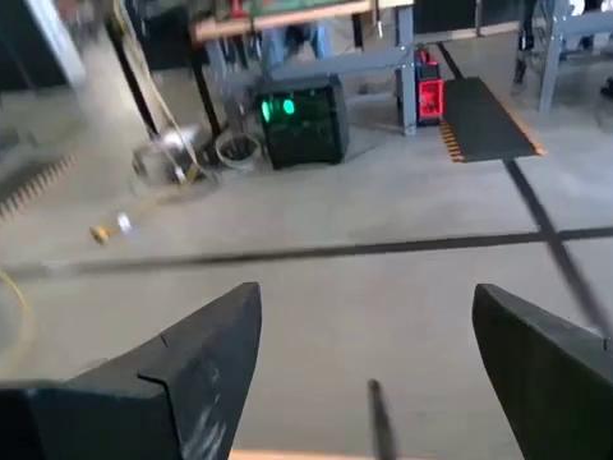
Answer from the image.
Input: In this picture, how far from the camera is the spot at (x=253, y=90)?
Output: 2.6 m
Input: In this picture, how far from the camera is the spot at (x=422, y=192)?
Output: 2.2 m
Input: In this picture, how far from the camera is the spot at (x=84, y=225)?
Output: 2.5 m
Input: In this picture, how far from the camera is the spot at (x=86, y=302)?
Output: 1.9 m
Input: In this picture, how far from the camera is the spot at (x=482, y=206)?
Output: 2.0 m
